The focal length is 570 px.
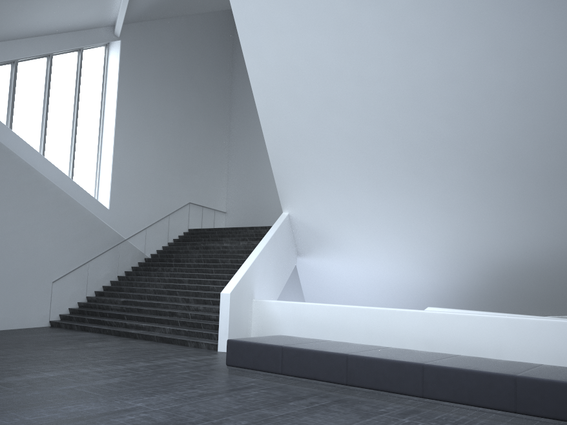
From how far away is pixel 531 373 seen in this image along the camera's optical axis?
23.2 feet

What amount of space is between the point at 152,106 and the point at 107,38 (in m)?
3.14

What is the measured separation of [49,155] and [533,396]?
49.5 feet

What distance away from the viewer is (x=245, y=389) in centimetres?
817

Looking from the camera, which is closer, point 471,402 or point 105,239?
point 471,402

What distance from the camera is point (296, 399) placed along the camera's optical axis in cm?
766

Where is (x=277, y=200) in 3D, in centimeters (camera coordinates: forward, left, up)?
(2521, 27, 52)

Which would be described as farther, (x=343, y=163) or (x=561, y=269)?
(x=343, y=163)

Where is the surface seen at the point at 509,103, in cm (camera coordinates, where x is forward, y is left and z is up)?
(1061, -415, 201)

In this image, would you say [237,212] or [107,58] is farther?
[237,212]

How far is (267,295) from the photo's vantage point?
15603mm

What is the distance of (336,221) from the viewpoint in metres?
16.9

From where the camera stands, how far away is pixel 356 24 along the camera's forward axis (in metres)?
11.4

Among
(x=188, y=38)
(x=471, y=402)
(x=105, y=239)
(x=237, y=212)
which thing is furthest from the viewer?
(x=237, y=212)

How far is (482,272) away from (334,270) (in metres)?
5.64

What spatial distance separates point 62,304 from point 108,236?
9.50 ft

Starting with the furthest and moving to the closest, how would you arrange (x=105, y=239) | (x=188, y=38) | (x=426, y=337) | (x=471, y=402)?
(x=188, y=38)
(x=105, y=239)
(x=426, y=337)
(x=471, y=402)

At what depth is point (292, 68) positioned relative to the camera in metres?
13.3

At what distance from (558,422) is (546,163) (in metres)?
6.00

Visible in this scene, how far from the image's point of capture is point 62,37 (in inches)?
669

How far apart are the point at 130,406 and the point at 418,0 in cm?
813

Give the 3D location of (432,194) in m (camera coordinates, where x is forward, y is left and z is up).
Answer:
(13.62, -3.52, 0.43)

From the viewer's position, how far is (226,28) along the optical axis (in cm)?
2720
